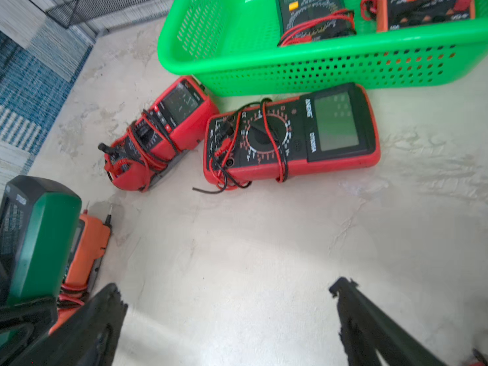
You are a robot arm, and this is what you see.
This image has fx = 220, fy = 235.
If you start at the red multimeter near <166, 132> and move toward the orange multimeter near <91, 235> in the picture, do you go down or up?
Answer: down
Picture-wise, does getting the red multimeter near <166, 132> to the dark green multimeter near <39, 212> require moving it down or up?
Answer: down
So in this frame, is the gripper off to the left or the right of the red multimeter near <166, 132>?
Answer: right
Looking at this shot, are the fingertips on the right side of the orange multimeter near <91, 235>?
Answer: yes
If the robot picked up the red multimeter near <166, 132>, which horizontal direction would it need to carry it to reach the dark green multimeter near <39, 212>?
Answer: left
